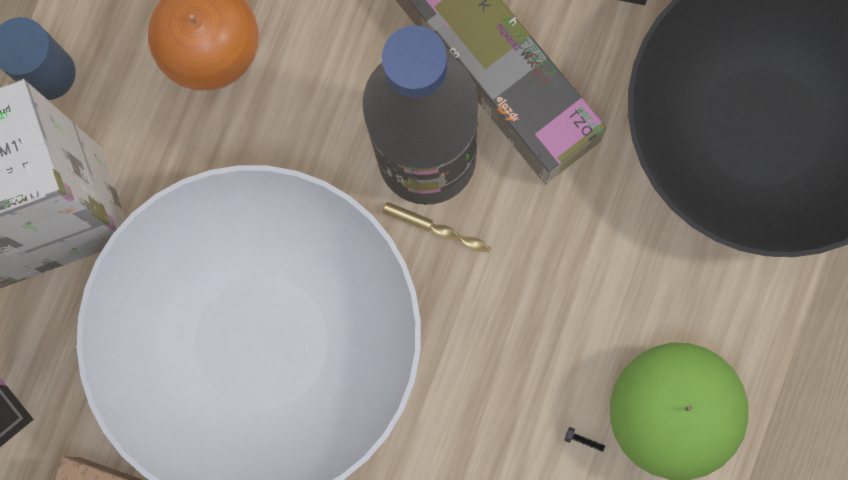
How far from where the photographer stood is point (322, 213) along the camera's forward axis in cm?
91.8

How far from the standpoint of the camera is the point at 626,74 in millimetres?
959

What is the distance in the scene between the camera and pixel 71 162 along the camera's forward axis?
0.840 m

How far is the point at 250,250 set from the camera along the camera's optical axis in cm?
94.2

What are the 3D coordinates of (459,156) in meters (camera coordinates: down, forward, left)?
(-0.045, 0.844, -0.019)

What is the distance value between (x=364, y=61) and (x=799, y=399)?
2.860ft

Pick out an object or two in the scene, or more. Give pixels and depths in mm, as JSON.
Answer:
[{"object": "bowl", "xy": [748, 121], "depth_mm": 949}, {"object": "bottle", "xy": [422, 117], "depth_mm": 778}]

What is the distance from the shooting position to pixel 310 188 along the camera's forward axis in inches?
35.55

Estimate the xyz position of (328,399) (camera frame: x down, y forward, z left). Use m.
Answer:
(0.094, 0.929, 0.056)

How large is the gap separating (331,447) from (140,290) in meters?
0.145

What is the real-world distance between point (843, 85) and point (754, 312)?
0.146 metres

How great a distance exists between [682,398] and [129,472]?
32.7 cm

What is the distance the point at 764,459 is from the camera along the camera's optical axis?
5.448 ft

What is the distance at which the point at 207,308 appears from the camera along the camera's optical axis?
3.088ft

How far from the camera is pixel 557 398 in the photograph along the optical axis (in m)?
0.932

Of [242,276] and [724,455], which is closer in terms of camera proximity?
[724,455]

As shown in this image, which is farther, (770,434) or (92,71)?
(770,434)

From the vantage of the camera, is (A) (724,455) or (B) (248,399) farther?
(B) (248,399)
